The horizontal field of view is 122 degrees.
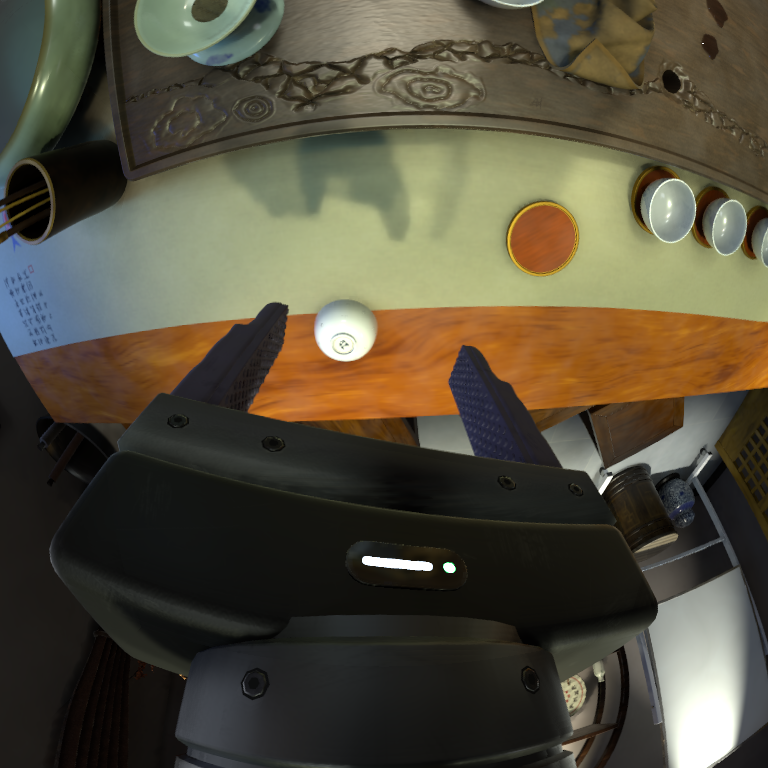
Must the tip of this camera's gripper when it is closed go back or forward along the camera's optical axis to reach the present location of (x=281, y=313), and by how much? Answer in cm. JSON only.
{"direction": "back", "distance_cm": 2.5}

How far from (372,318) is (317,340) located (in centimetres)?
5.8

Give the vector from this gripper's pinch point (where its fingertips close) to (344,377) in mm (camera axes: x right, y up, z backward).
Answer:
(-39, -13, -223)

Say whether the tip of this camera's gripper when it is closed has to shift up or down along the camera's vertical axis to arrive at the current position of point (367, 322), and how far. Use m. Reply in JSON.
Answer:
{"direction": "up", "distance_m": 0.039}

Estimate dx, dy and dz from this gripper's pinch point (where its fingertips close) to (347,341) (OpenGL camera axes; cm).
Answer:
(-2.9, 2.0, -15.4)

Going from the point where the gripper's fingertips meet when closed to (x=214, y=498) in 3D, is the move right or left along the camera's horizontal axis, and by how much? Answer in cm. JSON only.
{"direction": "left", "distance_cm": 2.1}

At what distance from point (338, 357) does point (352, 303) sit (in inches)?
2.18

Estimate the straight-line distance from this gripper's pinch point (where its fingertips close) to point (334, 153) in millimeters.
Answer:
189

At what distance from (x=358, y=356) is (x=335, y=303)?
57 millimetres

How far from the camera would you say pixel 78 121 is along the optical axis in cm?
19.6

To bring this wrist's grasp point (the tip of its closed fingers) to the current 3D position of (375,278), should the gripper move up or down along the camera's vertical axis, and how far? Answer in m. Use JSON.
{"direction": "up", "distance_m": 0.080}

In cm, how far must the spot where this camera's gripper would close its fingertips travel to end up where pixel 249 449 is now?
12.6

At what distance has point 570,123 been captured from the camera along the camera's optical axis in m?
0.201

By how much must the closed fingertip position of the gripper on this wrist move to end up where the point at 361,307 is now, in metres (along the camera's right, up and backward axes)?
(-0.016, 0.054, -0.158)

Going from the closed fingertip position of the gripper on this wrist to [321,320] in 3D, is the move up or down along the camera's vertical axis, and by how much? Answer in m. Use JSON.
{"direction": "up", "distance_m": 0.041}

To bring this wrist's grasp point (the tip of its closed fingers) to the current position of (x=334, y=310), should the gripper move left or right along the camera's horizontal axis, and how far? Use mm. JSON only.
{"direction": "left", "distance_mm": 41}

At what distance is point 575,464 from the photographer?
1.702 m

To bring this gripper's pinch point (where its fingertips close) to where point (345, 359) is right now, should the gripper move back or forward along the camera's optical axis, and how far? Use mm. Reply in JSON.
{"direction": "forward", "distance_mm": 173}

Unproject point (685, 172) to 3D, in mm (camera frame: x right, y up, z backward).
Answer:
(315, 221, -234)

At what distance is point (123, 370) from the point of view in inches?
15.64
